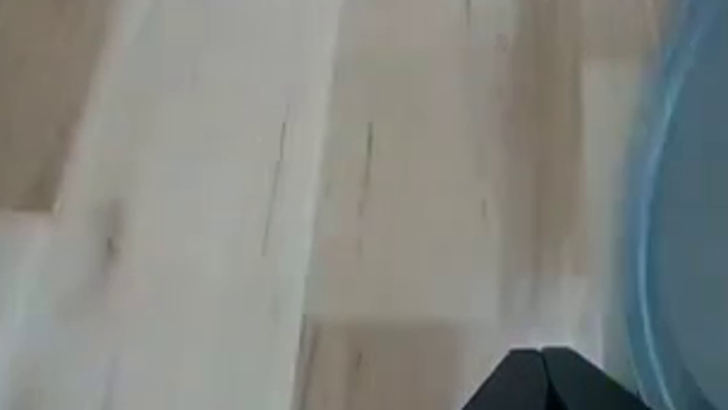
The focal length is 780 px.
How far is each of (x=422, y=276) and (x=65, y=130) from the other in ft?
0.225

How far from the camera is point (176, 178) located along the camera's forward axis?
134 mm

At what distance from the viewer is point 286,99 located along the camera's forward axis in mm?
139

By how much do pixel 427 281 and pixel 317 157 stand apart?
30 millimetres

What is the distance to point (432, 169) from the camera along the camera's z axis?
0.127 m

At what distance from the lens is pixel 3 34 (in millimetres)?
156

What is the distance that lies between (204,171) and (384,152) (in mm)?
30

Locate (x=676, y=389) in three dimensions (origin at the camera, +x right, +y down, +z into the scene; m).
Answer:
(0.042, 0.024, 0.097)

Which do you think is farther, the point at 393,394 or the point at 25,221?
the point at 25,221

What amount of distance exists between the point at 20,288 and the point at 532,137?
0.084m

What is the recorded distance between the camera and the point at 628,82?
0.424 feet

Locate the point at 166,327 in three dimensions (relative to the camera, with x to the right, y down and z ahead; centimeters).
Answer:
(-2.9, 1.9, 12.1)

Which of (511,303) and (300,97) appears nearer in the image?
(511,303)

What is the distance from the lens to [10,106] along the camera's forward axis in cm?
14.7

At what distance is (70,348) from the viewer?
0.122 meters

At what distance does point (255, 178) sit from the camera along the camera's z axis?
0.433 feet

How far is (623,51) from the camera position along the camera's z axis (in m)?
0.133

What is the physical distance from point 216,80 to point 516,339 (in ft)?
0.233

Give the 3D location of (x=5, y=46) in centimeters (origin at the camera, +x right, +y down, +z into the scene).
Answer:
(-6.5, -2.9, 15.5)

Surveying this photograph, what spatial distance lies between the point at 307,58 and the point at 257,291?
0.045 m
